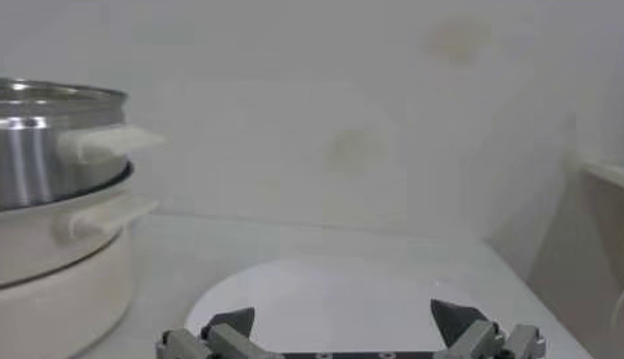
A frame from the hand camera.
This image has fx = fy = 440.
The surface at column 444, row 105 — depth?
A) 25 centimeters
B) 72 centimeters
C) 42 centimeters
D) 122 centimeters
B)
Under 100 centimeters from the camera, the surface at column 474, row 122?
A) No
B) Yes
B)
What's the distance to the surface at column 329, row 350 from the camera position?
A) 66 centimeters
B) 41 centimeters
B)
